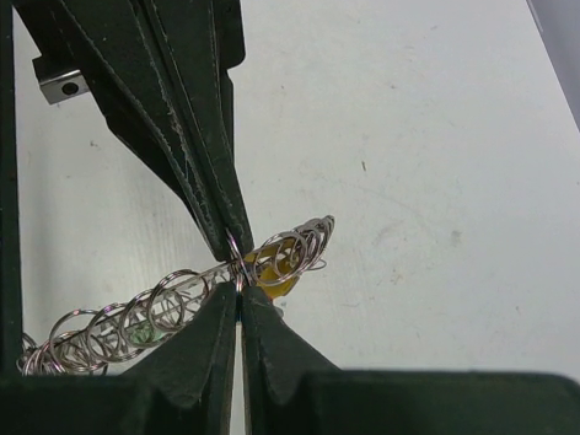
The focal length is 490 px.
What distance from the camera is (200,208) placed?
0.466 ft

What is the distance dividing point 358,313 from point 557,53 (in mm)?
534

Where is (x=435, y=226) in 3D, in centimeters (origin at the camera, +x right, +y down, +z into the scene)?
(15.9, 1.1, 54.6)

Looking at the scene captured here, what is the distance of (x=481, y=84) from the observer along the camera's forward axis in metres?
0.659

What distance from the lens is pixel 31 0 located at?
14.1 centimetres

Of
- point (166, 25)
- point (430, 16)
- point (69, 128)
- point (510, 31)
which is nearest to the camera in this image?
point (166, 25)

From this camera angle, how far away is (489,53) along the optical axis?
0.689 metres

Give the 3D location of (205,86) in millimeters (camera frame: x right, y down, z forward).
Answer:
(-24, -37, 135)

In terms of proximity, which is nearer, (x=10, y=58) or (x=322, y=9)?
(x=10, y=58)

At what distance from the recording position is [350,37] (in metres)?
0.604

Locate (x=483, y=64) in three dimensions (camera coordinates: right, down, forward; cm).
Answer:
(25.8, -20.4, 67.6)

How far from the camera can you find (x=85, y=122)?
1.438 feet

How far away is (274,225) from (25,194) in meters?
0.226

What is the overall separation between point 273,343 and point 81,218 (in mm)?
358

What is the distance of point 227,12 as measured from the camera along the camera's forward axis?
0.174 meters

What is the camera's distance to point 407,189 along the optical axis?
550mm

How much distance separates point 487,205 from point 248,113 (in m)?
0.299

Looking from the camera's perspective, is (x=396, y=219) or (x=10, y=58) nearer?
(x=10, y=58)

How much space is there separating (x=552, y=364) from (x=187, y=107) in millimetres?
542

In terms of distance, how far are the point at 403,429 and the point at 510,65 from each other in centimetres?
76.0

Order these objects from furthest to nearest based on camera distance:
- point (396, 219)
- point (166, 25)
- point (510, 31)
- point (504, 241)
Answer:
point (510, 31) > point (504, 241) > point (396, 219) > point (166, 25)

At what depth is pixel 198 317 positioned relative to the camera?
0.366 ft

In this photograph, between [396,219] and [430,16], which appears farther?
[430,16]
